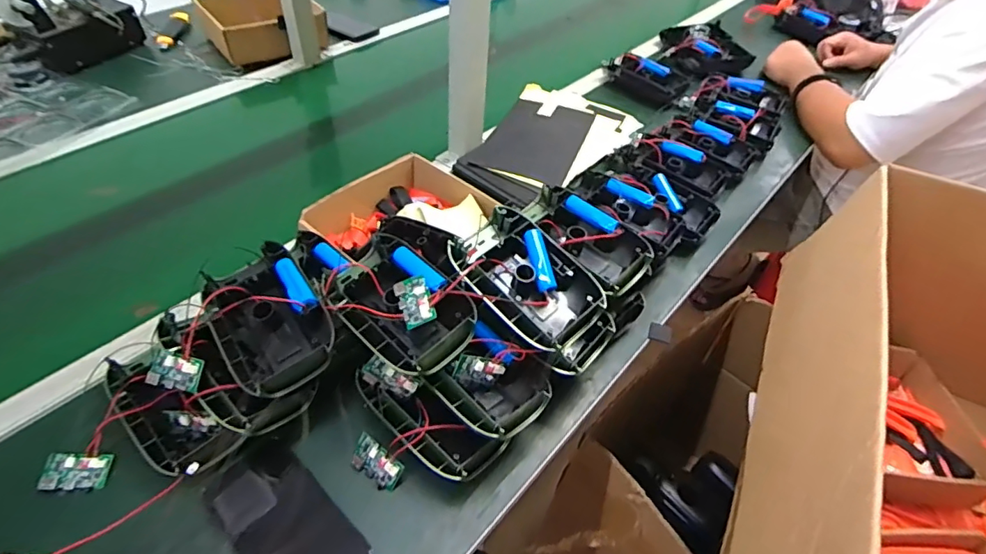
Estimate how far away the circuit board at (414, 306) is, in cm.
48.9
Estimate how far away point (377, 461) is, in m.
0.494
